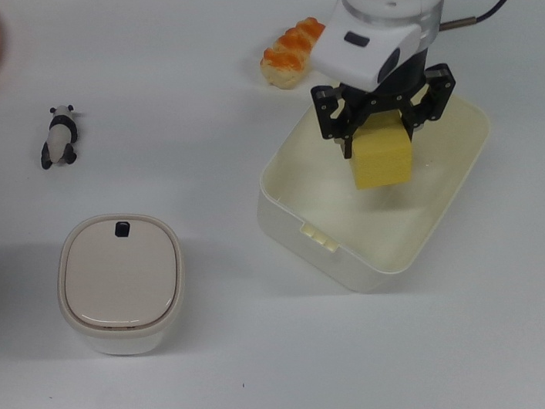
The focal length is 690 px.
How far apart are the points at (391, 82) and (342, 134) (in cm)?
10.7
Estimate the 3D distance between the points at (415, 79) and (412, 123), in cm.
9.2
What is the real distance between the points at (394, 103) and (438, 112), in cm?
5.5
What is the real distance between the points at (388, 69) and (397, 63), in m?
0.013
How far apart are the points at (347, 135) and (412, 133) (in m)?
0.075
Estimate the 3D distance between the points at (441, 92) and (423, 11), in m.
0.147
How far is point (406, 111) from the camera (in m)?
0.711
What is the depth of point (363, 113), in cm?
70.7
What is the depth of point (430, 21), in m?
0.588
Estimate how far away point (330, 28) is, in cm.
60.3
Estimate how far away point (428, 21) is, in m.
0.585
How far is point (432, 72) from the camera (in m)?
0.697
